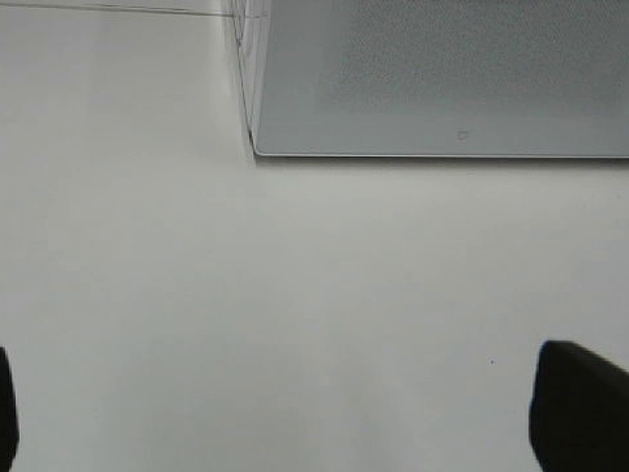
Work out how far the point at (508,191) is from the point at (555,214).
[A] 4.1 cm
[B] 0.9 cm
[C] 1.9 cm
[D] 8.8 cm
[A]
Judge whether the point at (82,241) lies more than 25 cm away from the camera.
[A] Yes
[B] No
[A]
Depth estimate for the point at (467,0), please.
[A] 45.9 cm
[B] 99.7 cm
[A]
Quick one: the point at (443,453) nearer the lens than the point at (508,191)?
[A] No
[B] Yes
[B]
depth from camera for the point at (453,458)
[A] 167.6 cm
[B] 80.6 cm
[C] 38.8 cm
[C]
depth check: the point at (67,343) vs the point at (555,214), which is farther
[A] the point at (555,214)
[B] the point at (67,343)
[A]
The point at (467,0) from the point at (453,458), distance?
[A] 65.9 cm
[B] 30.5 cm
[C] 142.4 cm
[B]
